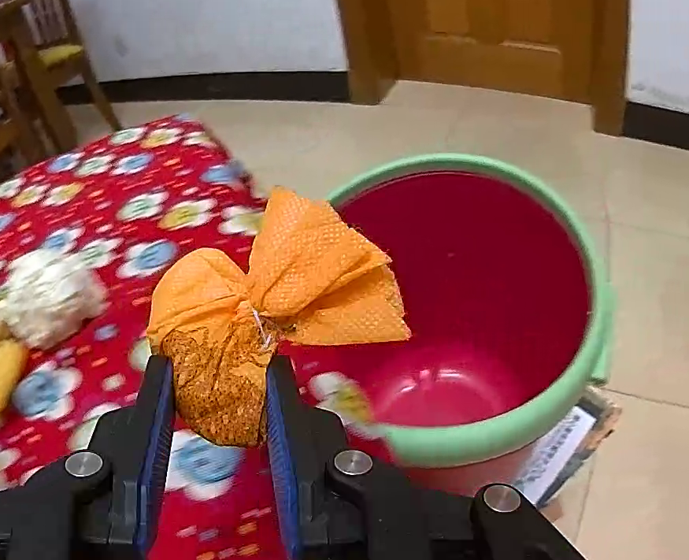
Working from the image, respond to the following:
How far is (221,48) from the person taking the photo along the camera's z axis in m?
1.763

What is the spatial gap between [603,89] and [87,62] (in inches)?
73.03

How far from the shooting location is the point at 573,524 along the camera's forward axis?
63.3cm

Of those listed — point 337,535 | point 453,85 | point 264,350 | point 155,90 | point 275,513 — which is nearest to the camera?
point 337,535

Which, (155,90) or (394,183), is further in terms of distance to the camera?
(155,90)

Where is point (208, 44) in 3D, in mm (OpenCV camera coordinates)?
(-520, -964, 1771)

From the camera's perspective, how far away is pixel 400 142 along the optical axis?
1493 millimetres

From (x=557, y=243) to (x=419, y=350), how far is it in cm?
23.3

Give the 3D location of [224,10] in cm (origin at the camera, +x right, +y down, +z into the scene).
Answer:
(-41.4, -103.3, 162.5)

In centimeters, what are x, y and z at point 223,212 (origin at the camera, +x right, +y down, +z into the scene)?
(-8.4, -4.7, 33.0)

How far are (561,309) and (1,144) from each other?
143.4cm

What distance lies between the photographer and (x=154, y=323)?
119mm

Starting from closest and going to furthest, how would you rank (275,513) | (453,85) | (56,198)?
1. (275,513)
2. (56,198)
3. (453,85)

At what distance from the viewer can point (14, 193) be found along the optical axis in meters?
0.414

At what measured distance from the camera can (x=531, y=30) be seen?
1470 millimetres

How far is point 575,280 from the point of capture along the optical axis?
1.041 feet

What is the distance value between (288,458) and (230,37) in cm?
194.1

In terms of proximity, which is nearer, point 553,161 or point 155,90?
point 553,161

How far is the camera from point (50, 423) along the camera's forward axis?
213mm

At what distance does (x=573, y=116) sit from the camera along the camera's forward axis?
149.3cm

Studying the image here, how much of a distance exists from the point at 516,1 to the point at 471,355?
1443 millimetres

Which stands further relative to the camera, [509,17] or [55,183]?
[509,17]

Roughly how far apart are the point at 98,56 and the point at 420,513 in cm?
253.2
